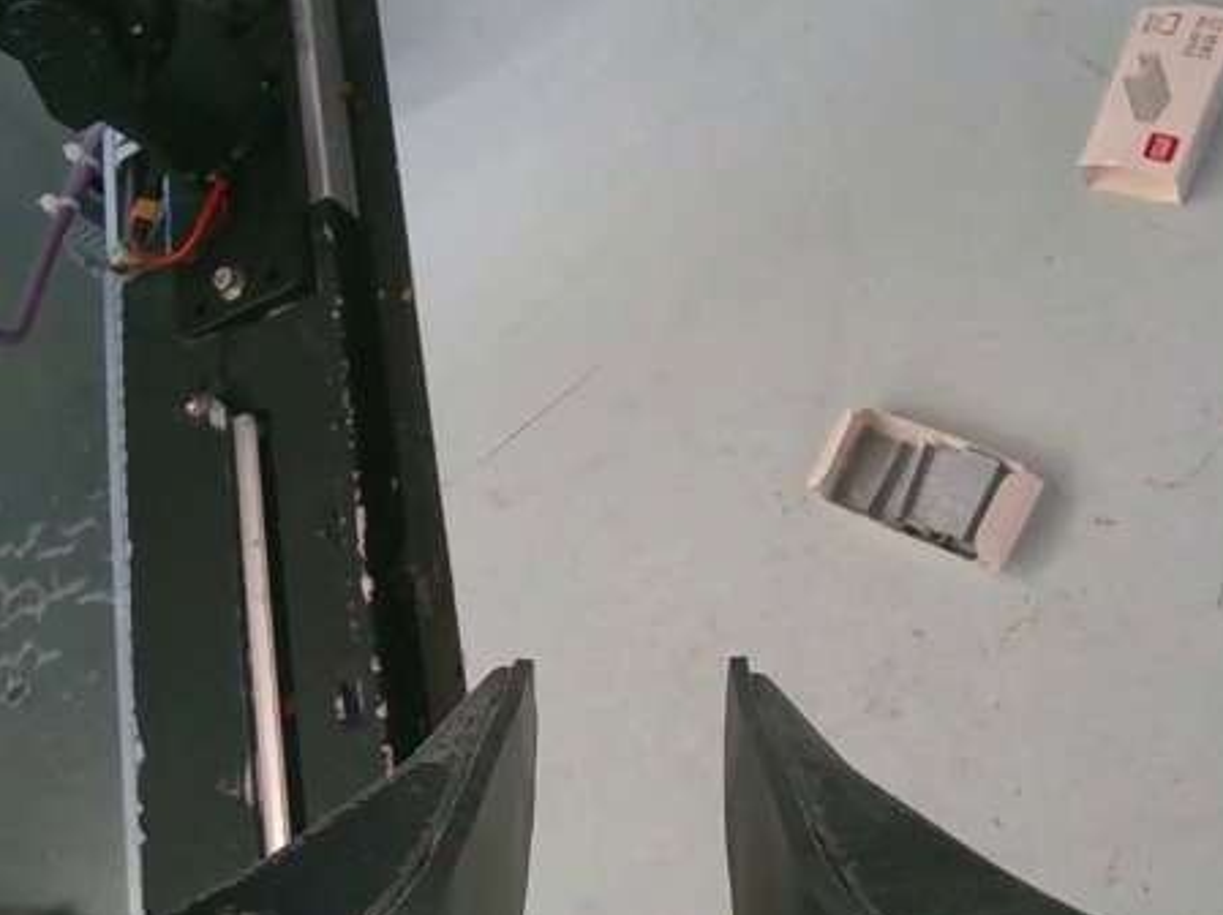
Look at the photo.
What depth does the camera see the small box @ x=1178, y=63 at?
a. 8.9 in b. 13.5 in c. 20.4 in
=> b.
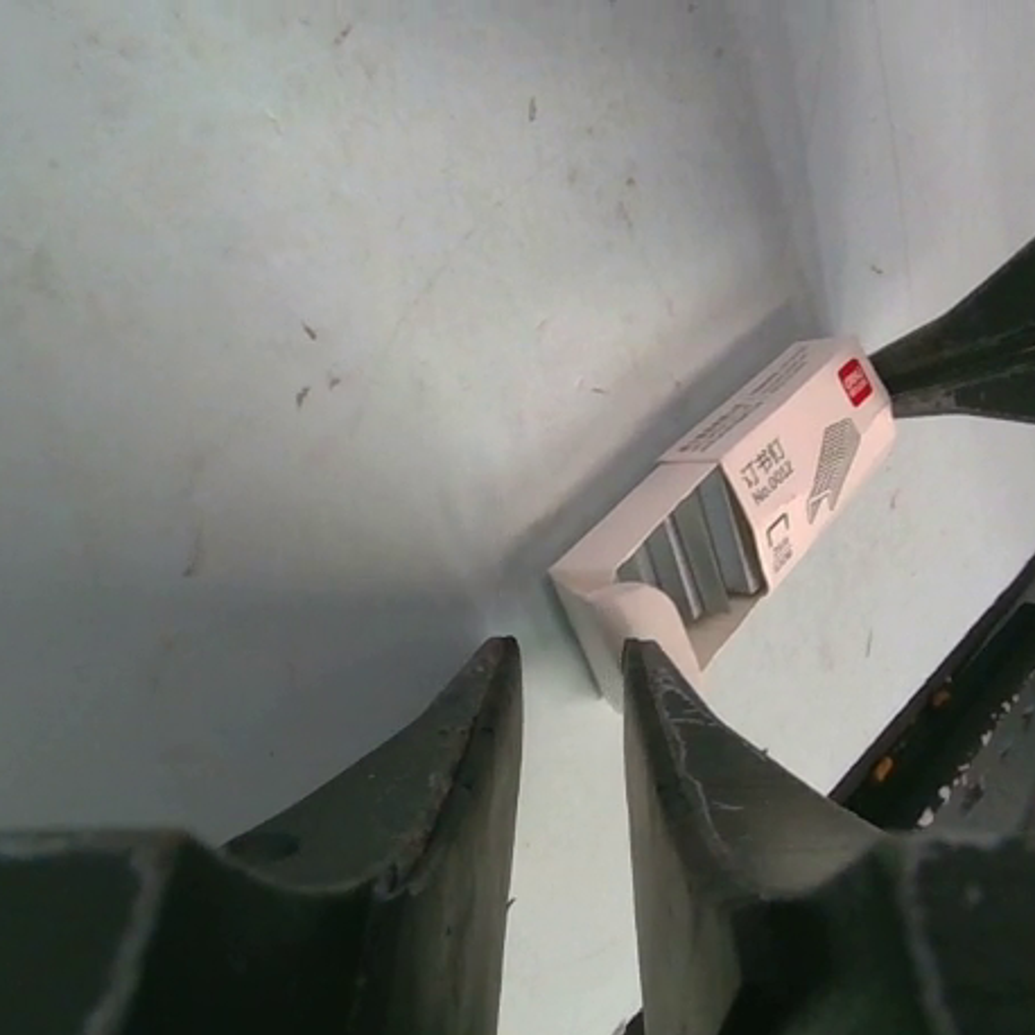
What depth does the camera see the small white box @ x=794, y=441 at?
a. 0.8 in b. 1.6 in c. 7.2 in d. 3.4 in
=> c.
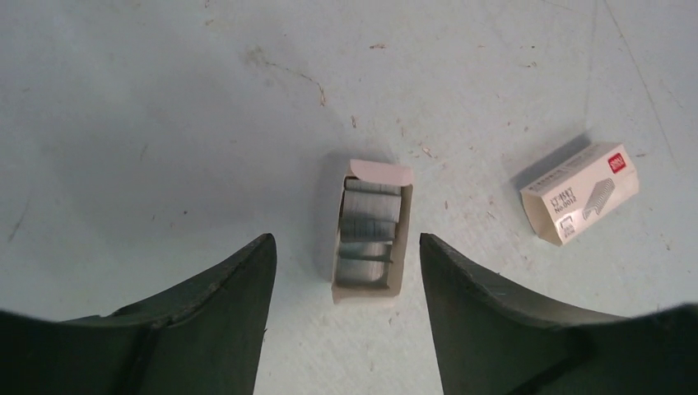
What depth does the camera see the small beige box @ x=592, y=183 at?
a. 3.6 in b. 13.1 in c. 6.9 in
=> c.
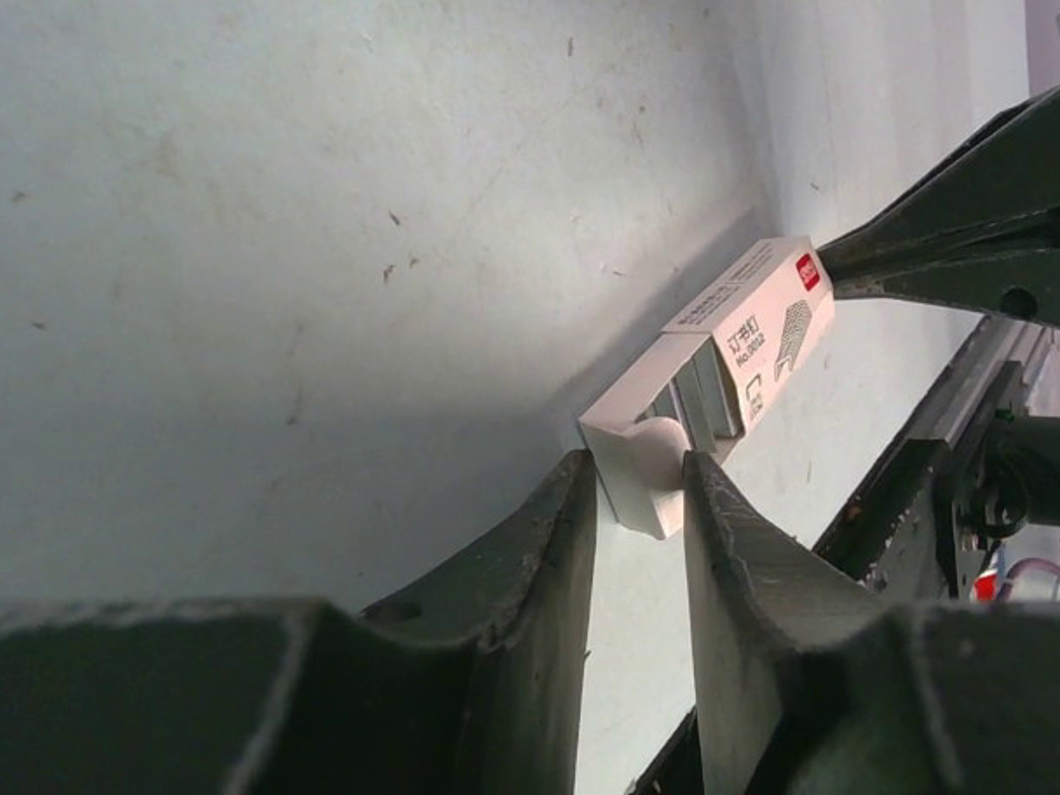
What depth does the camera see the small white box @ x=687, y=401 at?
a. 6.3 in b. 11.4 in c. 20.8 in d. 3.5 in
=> a.
